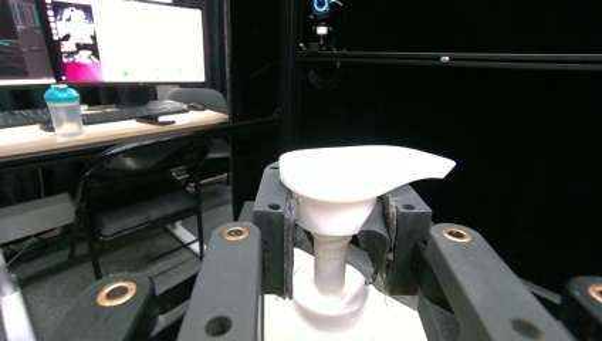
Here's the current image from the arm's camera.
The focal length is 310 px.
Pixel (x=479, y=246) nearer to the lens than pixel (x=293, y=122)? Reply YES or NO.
YES.
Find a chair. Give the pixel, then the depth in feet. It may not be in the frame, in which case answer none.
(x=142, y=192), 4.1 feet
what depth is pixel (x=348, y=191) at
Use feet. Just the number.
0.3
